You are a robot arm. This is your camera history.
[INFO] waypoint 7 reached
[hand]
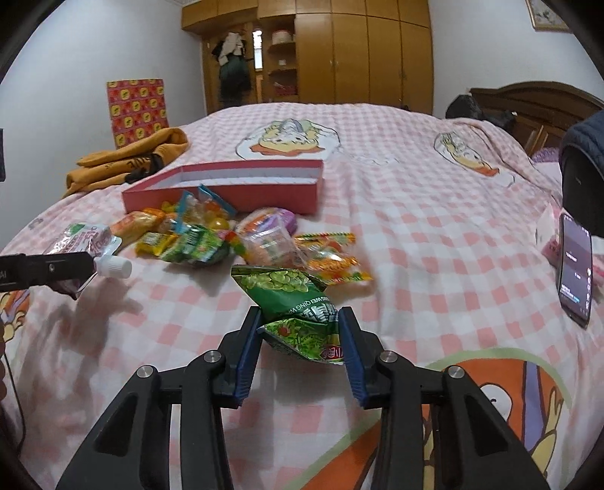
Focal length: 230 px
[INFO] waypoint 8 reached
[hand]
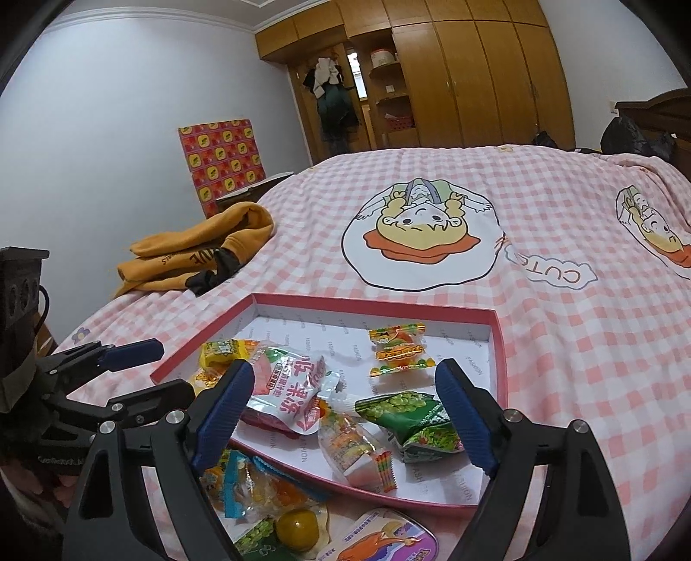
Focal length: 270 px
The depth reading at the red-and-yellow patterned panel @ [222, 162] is 191 cm.
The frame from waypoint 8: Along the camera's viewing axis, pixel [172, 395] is 12 cm out.
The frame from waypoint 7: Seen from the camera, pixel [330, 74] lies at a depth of 206 cm.
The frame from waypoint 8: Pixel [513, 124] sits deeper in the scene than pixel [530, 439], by 168 cm.
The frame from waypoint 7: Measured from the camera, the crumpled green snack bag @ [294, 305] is 11 cm away.
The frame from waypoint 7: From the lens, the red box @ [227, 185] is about 23 cm away.
